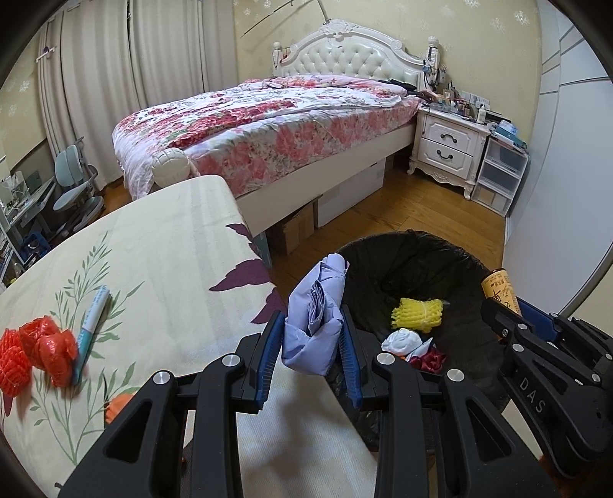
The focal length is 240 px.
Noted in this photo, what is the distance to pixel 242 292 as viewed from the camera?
0.167 m

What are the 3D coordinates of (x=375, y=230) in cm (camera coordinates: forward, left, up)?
(117.8, -35.0, 14.3)

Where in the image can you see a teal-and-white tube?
[90,326]

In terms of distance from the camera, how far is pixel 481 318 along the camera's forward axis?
24.2cm

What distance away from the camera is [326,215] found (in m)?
1.169

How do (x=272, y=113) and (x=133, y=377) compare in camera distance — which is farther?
(x=272, y=113)

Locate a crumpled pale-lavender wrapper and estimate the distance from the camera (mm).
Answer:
(314, 326), 95 mm

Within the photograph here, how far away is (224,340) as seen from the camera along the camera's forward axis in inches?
5.47

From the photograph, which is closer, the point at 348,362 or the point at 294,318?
the point at 348,362

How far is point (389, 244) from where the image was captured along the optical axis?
0.308m

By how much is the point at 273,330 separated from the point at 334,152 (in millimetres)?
919

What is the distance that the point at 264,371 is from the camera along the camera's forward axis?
0.074m

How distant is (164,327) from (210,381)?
10.8 centimetres

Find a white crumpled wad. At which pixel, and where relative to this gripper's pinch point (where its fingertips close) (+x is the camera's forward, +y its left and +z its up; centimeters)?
(402, 341), offset (15.3, -12.7, -7.8)

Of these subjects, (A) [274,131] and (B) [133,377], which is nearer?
(B) [133,377]

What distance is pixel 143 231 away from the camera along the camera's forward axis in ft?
0.727

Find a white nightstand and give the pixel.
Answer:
(448, 149)

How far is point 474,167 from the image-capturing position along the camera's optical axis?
4.018 ft

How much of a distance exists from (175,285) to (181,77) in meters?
3.005

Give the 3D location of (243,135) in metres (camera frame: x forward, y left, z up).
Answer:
(0.563, 0.176, 0.334)

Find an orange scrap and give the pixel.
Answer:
(119, 406)

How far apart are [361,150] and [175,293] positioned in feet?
3.571

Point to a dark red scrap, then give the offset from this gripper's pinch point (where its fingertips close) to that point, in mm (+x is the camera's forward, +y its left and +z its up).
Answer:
(431, 360), offset (124, -161, -99)
